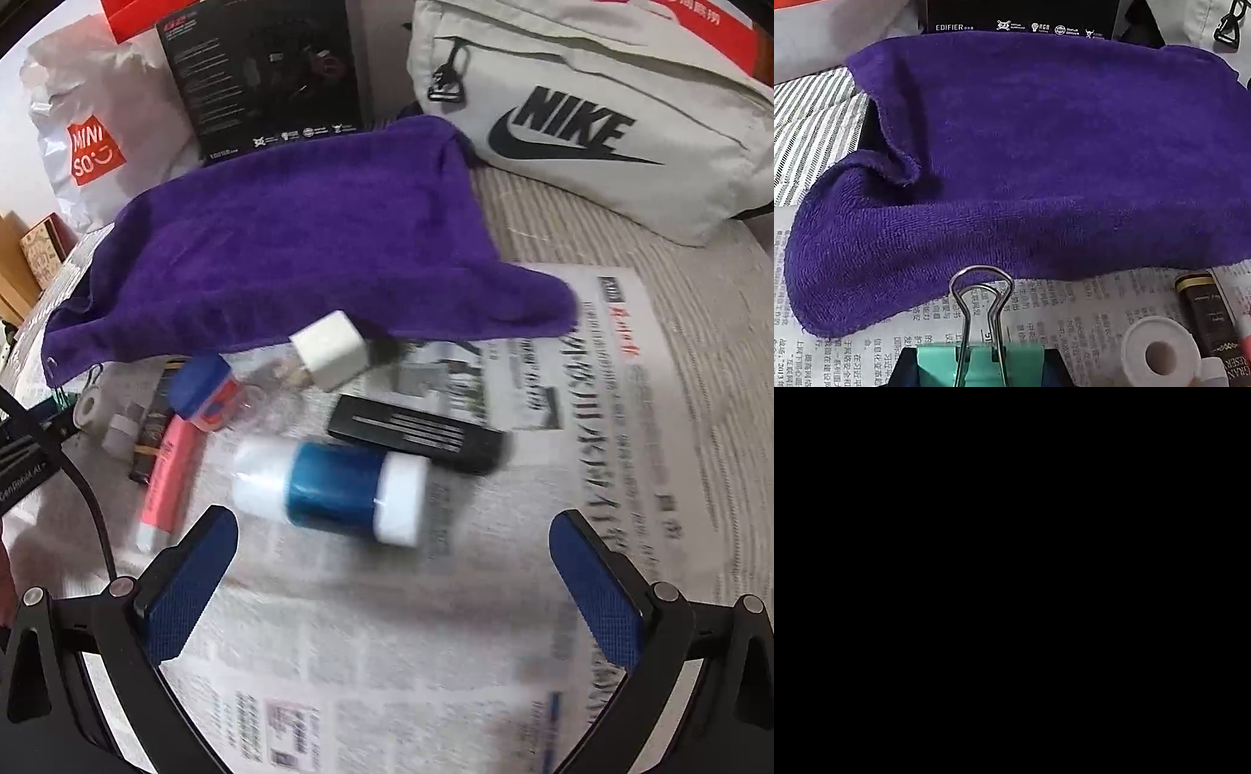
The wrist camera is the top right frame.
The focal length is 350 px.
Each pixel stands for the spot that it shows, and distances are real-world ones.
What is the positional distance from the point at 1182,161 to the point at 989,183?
0.447 ft

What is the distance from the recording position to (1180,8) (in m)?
0.339

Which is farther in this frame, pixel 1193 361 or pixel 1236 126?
pixel 1236 126

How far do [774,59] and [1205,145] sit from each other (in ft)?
1.220

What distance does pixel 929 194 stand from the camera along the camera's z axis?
0.553ft

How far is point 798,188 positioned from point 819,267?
0.094 meters

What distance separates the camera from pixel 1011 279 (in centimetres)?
13.5

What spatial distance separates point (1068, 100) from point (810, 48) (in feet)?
0.752

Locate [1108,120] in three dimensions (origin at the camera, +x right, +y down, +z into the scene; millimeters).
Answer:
(69, -55, 247)

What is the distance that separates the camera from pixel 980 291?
0.448 feet

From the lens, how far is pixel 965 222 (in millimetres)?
120

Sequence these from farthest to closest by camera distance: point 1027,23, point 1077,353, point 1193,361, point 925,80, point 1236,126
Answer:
point 1027,23 > point 1236,126 > point 925,80 > point 1077,353 > point 1193,361

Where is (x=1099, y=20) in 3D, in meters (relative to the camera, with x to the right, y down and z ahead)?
(0.101, -0.204, 0.369)

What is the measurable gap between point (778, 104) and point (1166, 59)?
35.3 cm

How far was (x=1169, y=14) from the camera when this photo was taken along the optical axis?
36.3 centimetres

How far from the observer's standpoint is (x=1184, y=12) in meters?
0.331

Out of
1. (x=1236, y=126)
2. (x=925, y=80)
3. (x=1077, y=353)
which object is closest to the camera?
(x=1077, y=353)

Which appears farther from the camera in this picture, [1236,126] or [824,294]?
[1236,126]

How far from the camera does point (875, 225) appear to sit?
111 millimetres

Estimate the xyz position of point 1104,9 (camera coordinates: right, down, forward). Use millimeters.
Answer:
(106, -215, 359)

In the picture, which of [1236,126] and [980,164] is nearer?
[980,164]

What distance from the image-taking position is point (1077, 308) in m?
0.138

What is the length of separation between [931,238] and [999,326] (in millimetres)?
39
